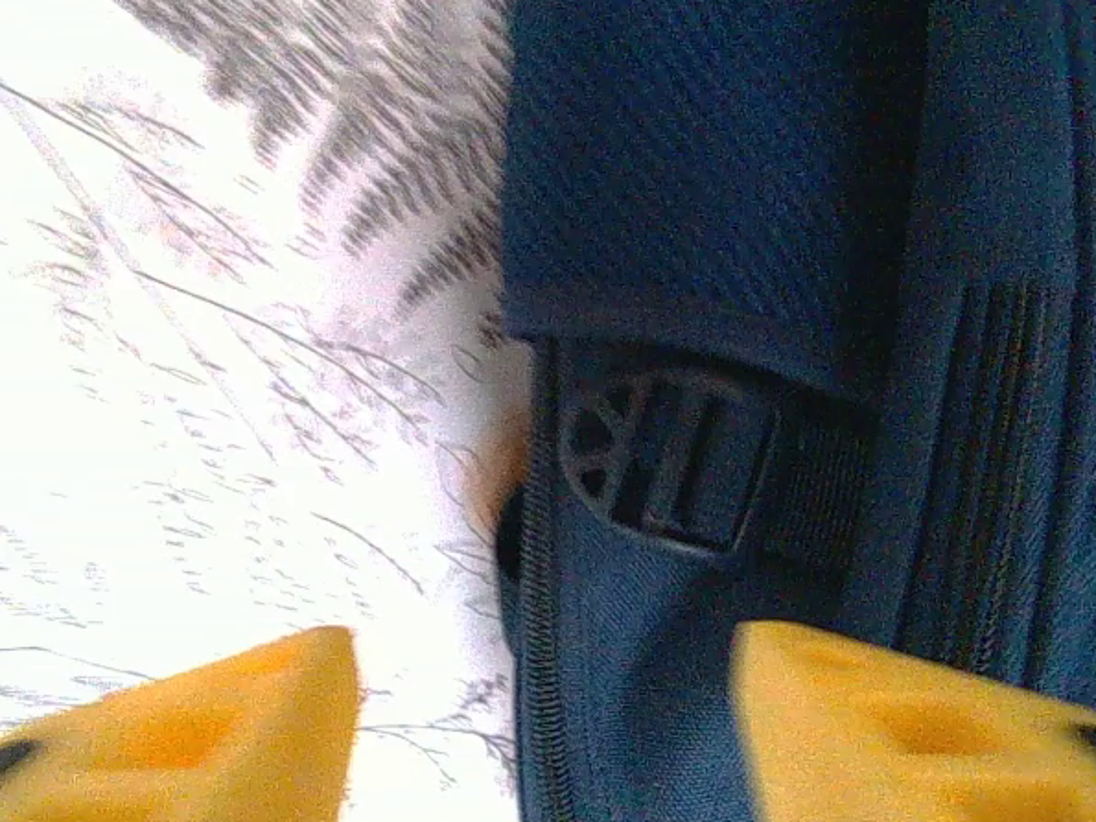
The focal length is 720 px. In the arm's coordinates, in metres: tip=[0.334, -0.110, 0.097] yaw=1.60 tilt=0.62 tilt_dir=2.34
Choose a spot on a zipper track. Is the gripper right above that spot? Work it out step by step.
Zipper track: pixel (540, 603)
Spot straight below the gripper: (380, 527)
Gap right in the image ≈ 0.016 m
Gap up in the image ≈ -0.005 m
Image right, in the arm's axes = (cos(yaw), sin(yaw)) = (cos(1.60), sin(1.60)) = (-0.029, 1.000)
Image up, in the arm's axes = (-sin(yaw), cos(yaw)) = (-1.000, -0.029)
Move = gap right × image right + gap up × image up = 0.016 × (-0.029, 1.000) + (-0.005) × (-1.000, -0.029) = (0.005, 0.016) m
Goal = tip + move = (0.334, -0.110) + (0.005, 0.016) = (0.339, -0.094) m
Length of the move = √(0.005² + 0.016²) = 0.017 m
Lined up (within 0.02 m)? 0.017 < 0.02, so yes
